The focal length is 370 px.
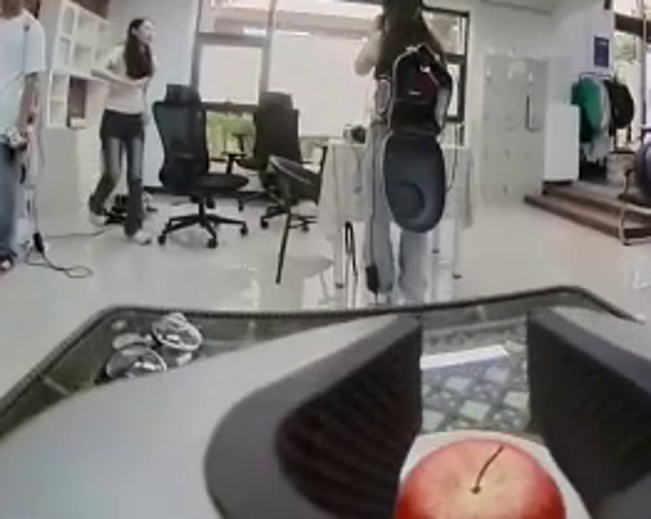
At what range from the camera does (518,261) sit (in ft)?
7.667

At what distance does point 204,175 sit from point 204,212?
0.267 meters

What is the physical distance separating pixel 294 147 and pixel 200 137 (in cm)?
71.1

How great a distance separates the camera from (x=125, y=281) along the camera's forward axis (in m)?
1.991

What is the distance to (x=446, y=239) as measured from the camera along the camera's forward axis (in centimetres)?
243.9

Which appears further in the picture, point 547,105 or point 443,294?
point 547,105

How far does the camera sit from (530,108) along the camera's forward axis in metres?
3.564

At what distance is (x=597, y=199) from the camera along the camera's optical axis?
2.907 metres

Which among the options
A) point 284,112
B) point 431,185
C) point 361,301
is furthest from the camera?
point 284,112

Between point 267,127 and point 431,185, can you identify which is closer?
point 431,185

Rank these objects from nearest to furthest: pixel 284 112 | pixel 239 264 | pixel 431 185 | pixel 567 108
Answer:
pixel 431 185
pixel 239 264
pixel 284 112
pixel 567 108

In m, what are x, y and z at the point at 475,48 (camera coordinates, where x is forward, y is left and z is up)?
(3.649, -1.652, 2.428)

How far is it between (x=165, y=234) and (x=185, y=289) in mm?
805

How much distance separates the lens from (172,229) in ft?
8.933

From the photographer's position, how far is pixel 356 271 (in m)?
2.161

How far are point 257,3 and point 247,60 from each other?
663 mm

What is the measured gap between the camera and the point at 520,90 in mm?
3511

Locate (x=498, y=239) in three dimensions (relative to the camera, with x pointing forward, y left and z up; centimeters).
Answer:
(276.8, -132.2, 10.6)

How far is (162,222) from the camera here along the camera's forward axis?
9.961 feet

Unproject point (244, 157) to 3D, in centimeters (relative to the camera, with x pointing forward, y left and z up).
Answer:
(350.8, 76.6, 89.1)

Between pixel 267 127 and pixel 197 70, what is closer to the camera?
pixel 267 127

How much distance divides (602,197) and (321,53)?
134.88 inches

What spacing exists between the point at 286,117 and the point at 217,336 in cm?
268.6
